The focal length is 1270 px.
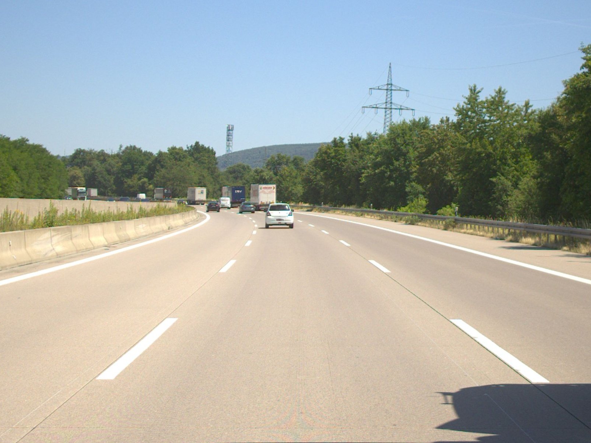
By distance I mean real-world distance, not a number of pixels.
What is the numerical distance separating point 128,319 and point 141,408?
7575 millimetres

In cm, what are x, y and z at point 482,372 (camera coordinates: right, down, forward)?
(174, 140, 1178)

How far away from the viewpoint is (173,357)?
12.7 m

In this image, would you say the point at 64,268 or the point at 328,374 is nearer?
the point at 328,374

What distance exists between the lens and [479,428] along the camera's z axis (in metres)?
8.82

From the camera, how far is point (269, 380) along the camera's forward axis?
11.1m

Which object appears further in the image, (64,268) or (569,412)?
(64,268)

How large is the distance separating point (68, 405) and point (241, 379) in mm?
1992

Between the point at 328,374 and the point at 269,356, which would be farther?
the point at 269,356

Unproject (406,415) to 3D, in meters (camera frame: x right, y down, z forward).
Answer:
(0.82, 1.42, 9.34)

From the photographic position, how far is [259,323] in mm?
16607

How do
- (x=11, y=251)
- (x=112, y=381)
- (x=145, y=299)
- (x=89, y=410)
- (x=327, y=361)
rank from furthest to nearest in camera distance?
(x=11, y=251) → (x=145, y=299) → (x=327, y=361) → (x=112, y=381) → (x=89, y=410)

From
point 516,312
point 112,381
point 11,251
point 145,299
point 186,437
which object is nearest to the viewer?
point 186,437

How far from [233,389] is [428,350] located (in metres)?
3.74

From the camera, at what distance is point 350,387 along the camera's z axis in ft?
35.2

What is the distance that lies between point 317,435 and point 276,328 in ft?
24.4

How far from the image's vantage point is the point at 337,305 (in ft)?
64.7

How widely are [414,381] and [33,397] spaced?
3.25 metres

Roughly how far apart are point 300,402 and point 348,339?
4.86m

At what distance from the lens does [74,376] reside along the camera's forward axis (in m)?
11.3

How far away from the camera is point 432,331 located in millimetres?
15566

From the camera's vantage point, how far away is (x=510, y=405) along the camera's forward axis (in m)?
9.90

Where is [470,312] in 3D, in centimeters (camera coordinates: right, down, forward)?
(254, 131, 1830)
